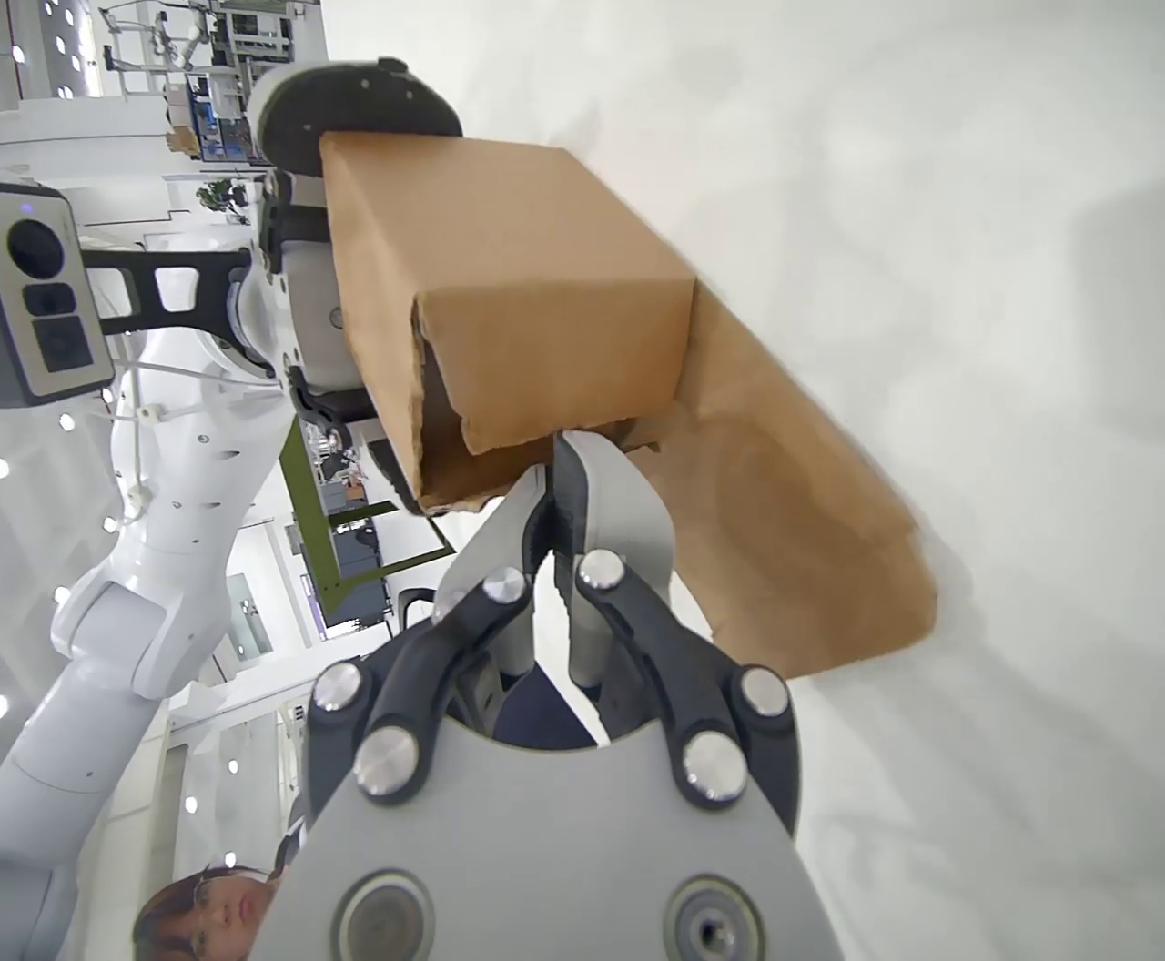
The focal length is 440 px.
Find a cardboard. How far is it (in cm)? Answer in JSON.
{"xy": [511, 305], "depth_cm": 9.4}
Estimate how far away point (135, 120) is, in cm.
410.1
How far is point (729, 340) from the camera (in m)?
0.112
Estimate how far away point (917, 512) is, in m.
0.083
